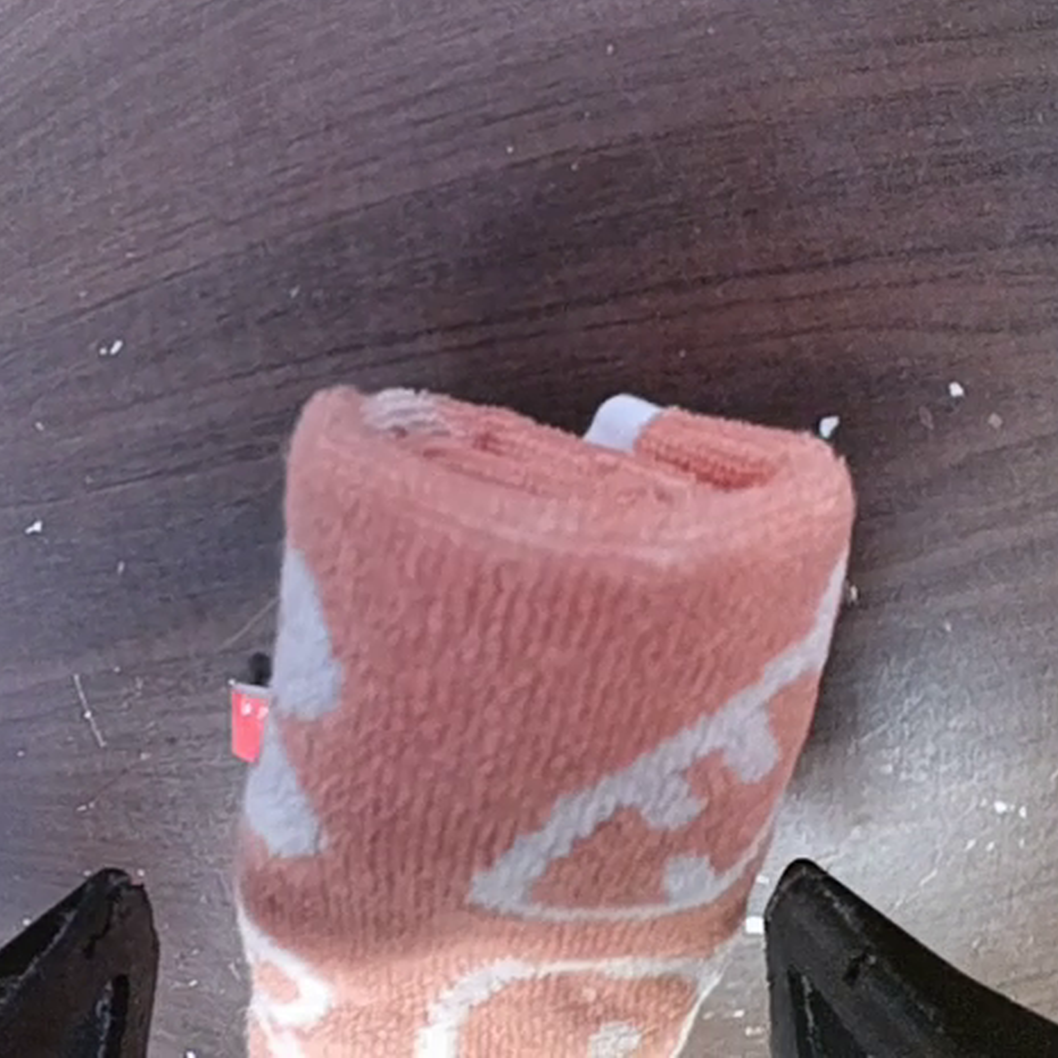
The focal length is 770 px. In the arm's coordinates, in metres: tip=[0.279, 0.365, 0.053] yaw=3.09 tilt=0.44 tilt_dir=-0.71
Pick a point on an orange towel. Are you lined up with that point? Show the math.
Orange towel: at (551, 642)
Spot straight below the gripper: (456, 920)
Offset right in the picture ≈ 0.015 m
Offset up in the picture ≈ 0.046 m
Picture right, in the arm's axes = (cos(yaw), sin(yaw)) = (cos(3.09), sin(3.09)) = (-0.999, 0.052)
Picture up, in the arm's axes = (-sin(yaw), cos(yaw)) = (-0.052, -0.999)
Move = offset right * picture right + offset up * picture up = 0.015 * (-0.999, 0.052) + 0.046 * (-0.052, -0.999) = (-0.017, -0.045) m
Goal = tip + move = (0.279, 0.365) + (-0.017, -0.045) = (0.262, 0.320) m
Length of the move = sqrt((-0.017)^2 + (-0.045)^2) = 0.048 m
Lined up (within 0.02 m)? 0.048 >= 0.02, so no
